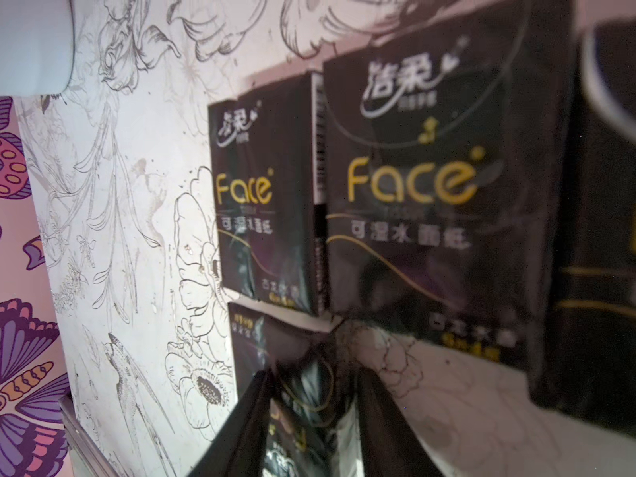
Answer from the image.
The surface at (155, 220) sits six inches from the camera.
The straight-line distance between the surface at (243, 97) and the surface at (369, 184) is two inches.
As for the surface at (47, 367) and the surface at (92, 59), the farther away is the surface at (47, 367).
